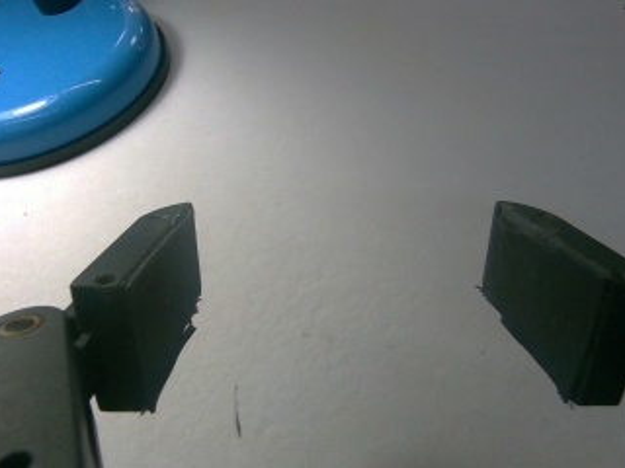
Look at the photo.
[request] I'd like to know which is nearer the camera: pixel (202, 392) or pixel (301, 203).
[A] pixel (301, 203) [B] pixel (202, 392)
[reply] B
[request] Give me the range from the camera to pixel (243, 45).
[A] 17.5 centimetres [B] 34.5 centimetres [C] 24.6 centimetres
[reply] C
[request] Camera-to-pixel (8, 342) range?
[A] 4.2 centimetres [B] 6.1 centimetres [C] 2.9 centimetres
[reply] B
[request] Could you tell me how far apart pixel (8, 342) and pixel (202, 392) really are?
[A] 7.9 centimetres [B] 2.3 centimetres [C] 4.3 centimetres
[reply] A
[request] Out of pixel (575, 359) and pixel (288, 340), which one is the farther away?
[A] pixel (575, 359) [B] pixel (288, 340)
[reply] B
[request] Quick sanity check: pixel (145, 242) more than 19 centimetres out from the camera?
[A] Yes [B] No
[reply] B
